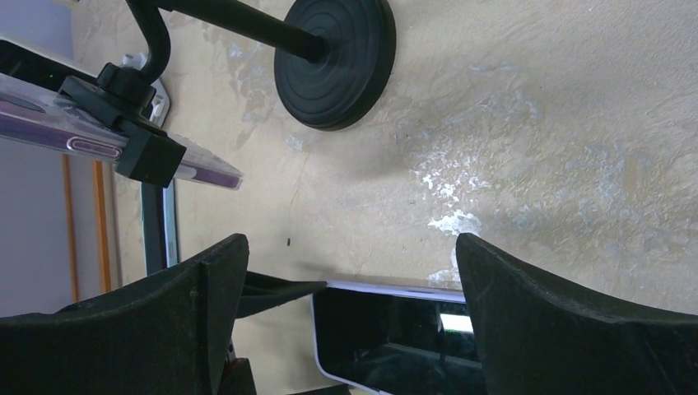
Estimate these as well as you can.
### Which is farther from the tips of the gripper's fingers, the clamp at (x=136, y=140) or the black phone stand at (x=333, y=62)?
black phone stand

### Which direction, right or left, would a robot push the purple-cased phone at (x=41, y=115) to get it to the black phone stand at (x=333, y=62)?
right

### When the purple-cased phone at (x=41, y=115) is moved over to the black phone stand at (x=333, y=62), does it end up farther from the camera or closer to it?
farther

